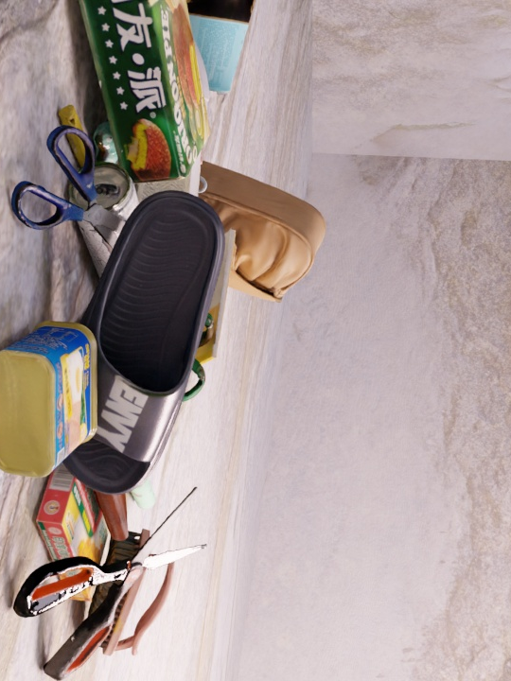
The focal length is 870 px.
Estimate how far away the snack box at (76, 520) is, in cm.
81.8
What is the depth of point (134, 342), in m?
0.673
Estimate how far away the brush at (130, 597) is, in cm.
89.4
